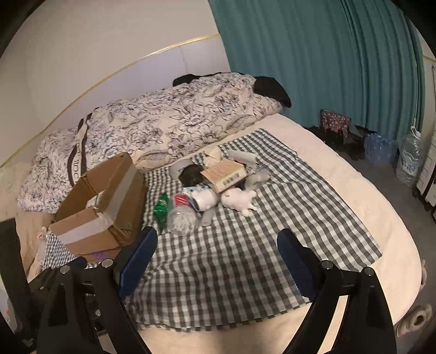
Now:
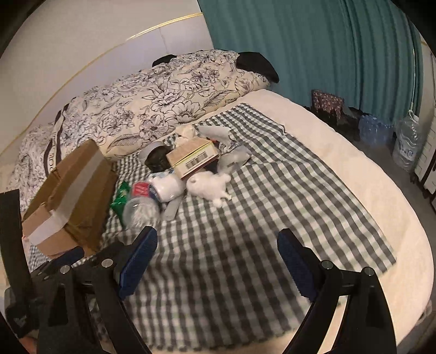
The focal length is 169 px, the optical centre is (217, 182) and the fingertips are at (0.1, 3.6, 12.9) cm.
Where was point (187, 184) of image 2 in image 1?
[222, 197]
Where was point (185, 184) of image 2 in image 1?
[220, 198]
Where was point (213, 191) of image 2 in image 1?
[243, 204]
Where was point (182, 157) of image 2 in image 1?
[220, 176]
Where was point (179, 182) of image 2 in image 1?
[215, 195]
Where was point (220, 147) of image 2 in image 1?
[247, 169]
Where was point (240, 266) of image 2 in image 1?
[265, 258]
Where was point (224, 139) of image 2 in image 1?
[252, 163]
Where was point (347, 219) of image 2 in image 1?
[343, 224]
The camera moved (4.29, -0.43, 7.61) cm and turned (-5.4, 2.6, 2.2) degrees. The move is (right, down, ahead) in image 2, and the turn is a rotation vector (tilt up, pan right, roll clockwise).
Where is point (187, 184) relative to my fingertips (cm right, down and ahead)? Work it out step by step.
Same point in image 1: (222, 197)
Lens distortion: small
Corrected for the turn = (222, 197) rotated by (5.4, -2.6, -2.2) degrees = (215, 181)
Parallax in x = 215 − 187 = 28 px
Pixels from centre = 215 − 217 = -2 px
Depth = (focal length × move right − pixels from centre × move ahead) / parallax = (169 × 4.29 − (-2) × 7.61) / 28 = (725.01 − (-15.22)) / 28 = 740.23 / 28 = 26.4 cm
Right of the camera = (x − centre x) × depth / focal length = (187 − 217) × 26.4 / 169 = -4.7 cm
Down from the camera = (y − centre y) × depth / focal length = (184 − 182) × 26.4 / 169 = 0.3 cm
Offset = (right, down, depth) − fingertips = (-4.7, 0.3, 26.4) − (0.1, 3.6, 12.9) = (-4.8, -3.3, 13.5) cm
Between the fingers? no
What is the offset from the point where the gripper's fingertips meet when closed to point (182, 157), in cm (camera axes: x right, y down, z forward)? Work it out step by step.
Same point in image 1: (220, 176)
Lens distortion: small
Corrected for the turn = (220, 176) rotated by (5.4, -2.6, -2.2) degrees = (212, 160)
Parallax in x = 212 − 182 = 30 px
Pixels from centre = 212 − 217 = -5 px
Depth = (focal length × move right − pixels from centre × move ahead) / parallax = (169 × 4.29 − (-5) × 7.61) / 30 = (725.01 − (-38.05)) / 30 = 763.06 / 30 = 25.4 cm
Right of the camera ≈ -5.5 cm
Down from the camera ≈ -3.9 cm
Offset = (right, down, depth) − fingertips = (-5.5, -3.9, 25.4) − (0.1, 3.6, 12.9) = (-5.6, -7.5, 12.5) cm
Between the fingers? no
